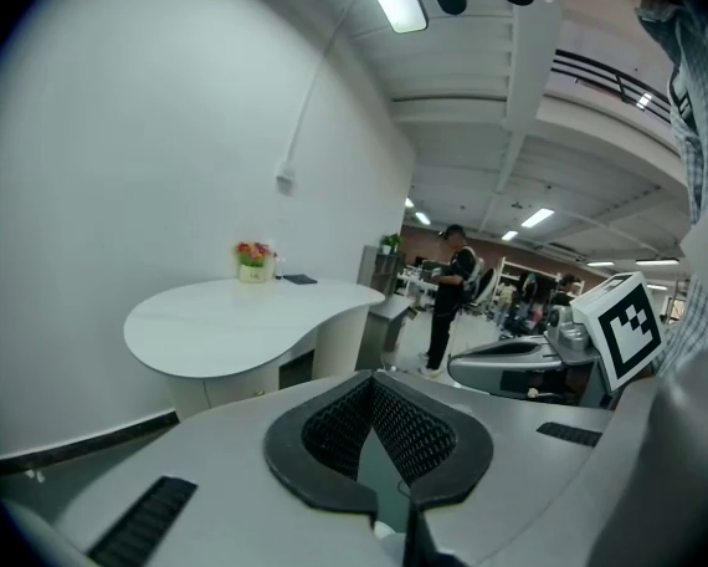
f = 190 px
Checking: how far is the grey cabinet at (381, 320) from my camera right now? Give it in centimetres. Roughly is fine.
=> 175
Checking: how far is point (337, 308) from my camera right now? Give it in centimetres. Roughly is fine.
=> 77
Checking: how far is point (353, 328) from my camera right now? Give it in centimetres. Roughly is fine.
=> 106
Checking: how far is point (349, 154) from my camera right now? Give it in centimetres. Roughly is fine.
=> 125
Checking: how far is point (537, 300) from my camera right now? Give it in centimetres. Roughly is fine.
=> 320
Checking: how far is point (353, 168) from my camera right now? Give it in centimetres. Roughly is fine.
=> 133
